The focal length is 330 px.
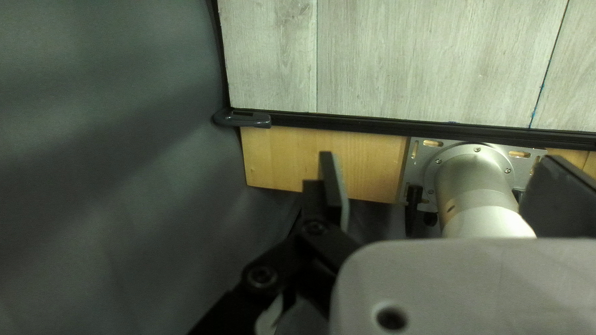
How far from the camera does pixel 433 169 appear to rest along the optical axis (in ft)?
1.694

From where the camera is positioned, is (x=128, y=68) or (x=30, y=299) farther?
(x=128, y=68)

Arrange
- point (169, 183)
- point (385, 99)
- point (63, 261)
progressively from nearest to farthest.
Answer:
1. point (63, 261)
2. point (169, 183)
3. point (385, 99)

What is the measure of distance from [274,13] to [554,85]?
38.7 centimetres

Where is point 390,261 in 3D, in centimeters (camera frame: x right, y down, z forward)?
(2.2, 2.2, 7.6)

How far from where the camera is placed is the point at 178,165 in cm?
46.9

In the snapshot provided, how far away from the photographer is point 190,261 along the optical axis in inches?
19.42

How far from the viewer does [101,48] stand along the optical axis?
353mm

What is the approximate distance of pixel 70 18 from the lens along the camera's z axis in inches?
12.66

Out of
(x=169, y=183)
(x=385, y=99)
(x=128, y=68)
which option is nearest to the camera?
(x=128, y=68)

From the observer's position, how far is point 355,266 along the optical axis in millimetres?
77

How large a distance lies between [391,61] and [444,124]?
0.393 ft

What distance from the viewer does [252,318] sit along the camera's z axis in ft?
0.289

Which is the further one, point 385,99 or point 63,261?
point 385,99

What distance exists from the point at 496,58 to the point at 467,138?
114 millimetres

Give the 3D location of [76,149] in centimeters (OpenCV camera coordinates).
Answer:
(-21.7, -1.7, 33.1)

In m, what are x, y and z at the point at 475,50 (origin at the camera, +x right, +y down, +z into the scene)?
(0.235, -0.152, 0.437)

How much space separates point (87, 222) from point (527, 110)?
1.815 ft

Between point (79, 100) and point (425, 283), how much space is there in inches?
14.50

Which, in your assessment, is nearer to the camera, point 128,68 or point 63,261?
point 63,261

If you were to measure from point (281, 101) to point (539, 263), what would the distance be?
0.494m

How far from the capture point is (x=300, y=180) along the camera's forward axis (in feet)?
1.977

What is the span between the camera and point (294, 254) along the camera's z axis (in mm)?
103
